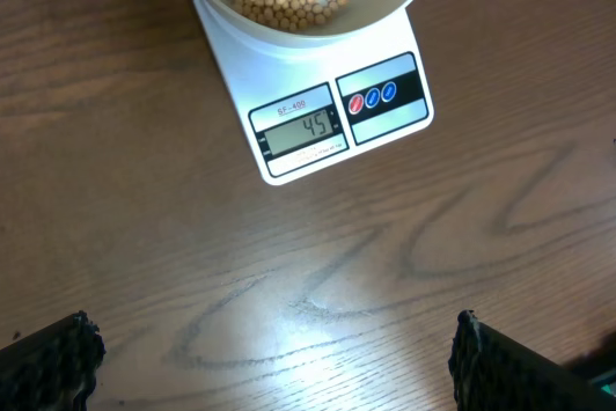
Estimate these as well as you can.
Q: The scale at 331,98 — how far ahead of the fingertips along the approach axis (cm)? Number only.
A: 23
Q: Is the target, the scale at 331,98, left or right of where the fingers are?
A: right
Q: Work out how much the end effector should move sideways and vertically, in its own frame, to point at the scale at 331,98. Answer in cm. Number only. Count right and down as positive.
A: [4, -2]
